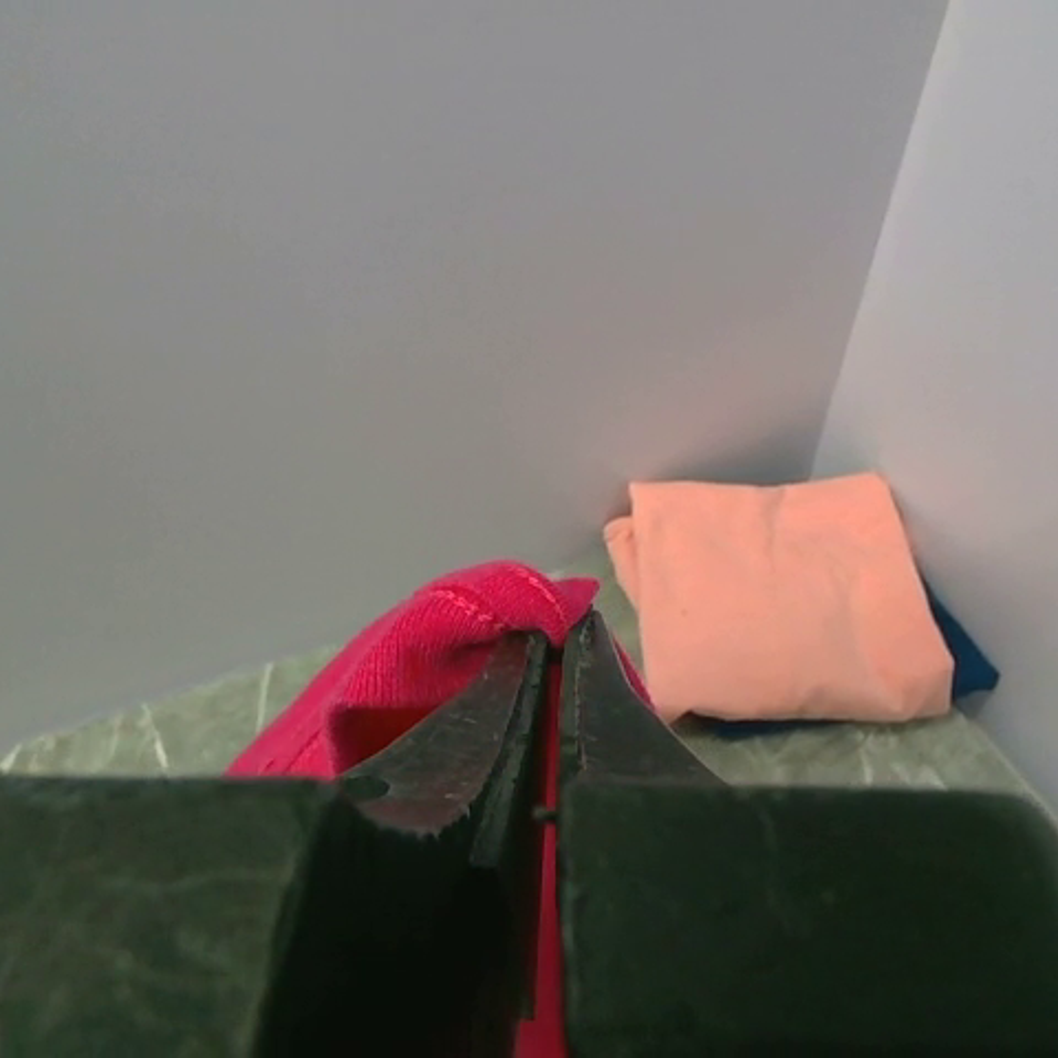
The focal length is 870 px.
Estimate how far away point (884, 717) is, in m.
0.632
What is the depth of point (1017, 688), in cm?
65.8
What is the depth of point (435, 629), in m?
0.147
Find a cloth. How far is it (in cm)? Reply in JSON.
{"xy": [781, 605], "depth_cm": 66.5}
